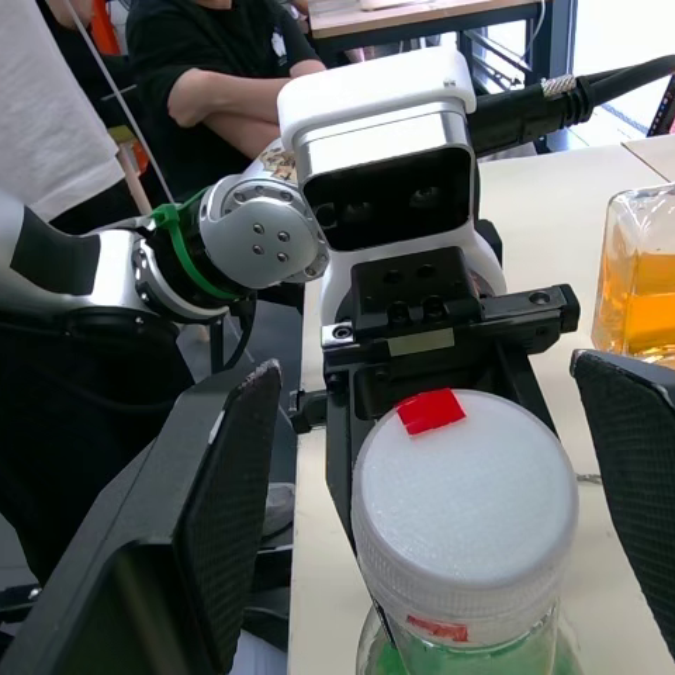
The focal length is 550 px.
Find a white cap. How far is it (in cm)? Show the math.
Position in the image: (464, 509)
Opposite edges: (464, 390), (464, 646)
Apparent size = 646 - 390 = 256 px
Real size ≈ 4.4 cm
Depth = focal length · real size / apparent size = 550 · 4.4 / 256 = 9.5 cm
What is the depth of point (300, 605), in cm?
28.2
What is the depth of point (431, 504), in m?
0.090
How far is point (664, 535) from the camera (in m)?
0.077
